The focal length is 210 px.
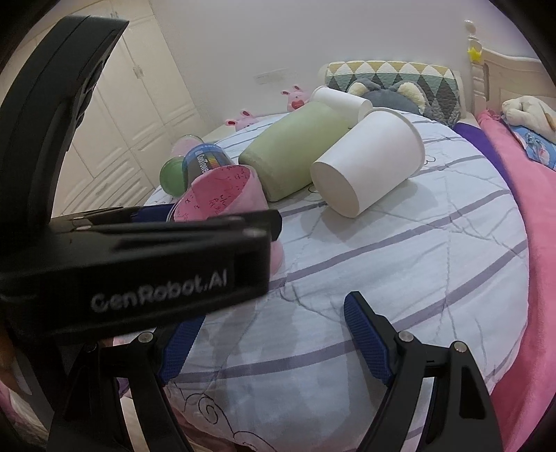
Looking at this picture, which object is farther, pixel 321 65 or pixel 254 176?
pixel 321 65

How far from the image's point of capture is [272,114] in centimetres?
140.6

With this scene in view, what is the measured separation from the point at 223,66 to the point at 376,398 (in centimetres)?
186.3

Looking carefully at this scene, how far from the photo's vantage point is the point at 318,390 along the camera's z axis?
88 mm

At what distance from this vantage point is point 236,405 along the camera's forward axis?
93mm

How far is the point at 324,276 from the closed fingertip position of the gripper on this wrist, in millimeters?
35

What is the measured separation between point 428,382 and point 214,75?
197.0 centimetres

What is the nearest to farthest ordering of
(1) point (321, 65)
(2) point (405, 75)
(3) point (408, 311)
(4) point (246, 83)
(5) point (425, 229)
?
(3) point (408, 311) → (5) point (425, 229) → (2) point (405, 75) → (1) point (321, 65) → (4) point (246, 83)

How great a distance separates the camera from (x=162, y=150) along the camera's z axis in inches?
64.22

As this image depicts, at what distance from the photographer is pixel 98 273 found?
1.28 inches

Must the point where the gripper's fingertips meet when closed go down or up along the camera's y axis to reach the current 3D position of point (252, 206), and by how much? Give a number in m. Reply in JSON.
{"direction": "up", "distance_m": 0.054}

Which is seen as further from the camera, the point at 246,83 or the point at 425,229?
the point at 246,83

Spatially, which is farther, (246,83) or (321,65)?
(246,83)

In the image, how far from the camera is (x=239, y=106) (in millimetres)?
1493

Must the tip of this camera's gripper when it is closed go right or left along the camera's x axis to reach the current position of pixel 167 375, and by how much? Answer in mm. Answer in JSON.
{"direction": "left", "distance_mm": 42}

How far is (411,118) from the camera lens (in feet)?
0.886

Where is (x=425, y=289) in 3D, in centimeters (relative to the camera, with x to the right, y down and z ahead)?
(9.1, 3.1, 10.3)

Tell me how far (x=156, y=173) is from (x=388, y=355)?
202.9cm

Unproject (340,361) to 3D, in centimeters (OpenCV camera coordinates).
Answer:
(3.5, 6.5, 9.6)

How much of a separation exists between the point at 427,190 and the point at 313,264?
13.0cm

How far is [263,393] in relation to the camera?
9.4cm

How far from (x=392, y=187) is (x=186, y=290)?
0.530 ft

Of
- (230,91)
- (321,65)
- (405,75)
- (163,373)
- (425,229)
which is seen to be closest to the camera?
(163,373)

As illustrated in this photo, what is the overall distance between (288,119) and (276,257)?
13.8cm

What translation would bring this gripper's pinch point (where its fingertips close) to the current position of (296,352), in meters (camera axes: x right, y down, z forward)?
(0.012, 0.027, -0.023)

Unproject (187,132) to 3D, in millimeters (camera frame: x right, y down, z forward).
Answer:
(-826, -1007, 1758)

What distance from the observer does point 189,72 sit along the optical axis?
1.400m
